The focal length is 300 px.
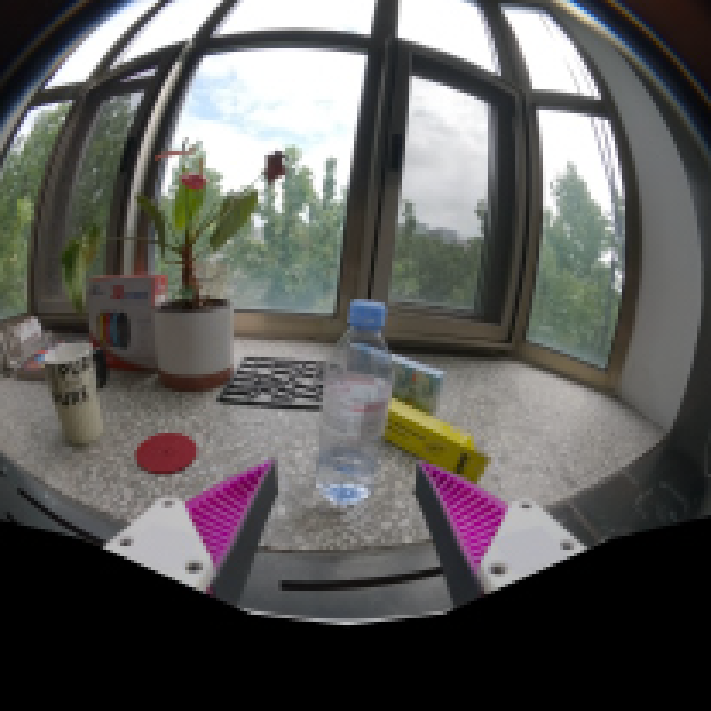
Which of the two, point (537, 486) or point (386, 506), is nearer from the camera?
point (386, 506)

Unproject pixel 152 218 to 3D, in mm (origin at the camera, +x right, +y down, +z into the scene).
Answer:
(-376, -256, 418)

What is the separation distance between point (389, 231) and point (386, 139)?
286 mm

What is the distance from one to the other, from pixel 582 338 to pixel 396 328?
70.3 centimetres

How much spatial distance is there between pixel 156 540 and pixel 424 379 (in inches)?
18.73

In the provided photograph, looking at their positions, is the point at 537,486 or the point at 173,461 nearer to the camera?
the point at 173,461

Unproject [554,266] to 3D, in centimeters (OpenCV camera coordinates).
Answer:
(74.9, -33.1, 90.4)

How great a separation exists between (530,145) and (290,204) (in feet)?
3.004

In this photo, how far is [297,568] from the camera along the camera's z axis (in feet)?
0.703

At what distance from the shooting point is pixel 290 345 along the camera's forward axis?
2.819 ft

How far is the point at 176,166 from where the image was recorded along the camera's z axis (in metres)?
0.681

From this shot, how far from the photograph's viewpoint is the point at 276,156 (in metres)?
0.459

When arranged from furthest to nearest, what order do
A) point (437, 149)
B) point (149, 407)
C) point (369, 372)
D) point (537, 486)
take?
point (437, 149) > point (149, 407) > point (537, 486) > point (369, 372)

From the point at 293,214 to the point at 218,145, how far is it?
356 mm

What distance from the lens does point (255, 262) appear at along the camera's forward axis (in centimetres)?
84.7

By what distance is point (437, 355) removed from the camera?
92.7 cm

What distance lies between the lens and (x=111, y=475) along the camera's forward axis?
0.809 ft

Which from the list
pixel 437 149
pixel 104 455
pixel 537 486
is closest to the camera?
pixel 104 455

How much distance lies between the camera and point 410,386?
1.721 ft

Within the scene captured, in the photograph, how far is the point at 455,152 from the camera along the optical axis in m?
0.809

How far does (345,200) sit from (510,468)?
0.824 m

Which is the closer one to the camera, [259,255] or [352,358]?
[352,358]

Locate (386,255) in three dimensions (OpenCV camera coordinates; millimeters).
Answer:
(86, -273, 791)
